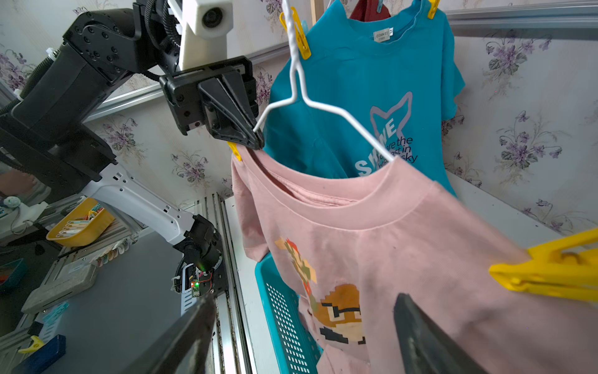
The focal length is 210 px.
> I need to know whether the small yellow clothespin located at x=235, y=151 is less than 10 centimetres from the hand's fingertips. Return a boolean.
false
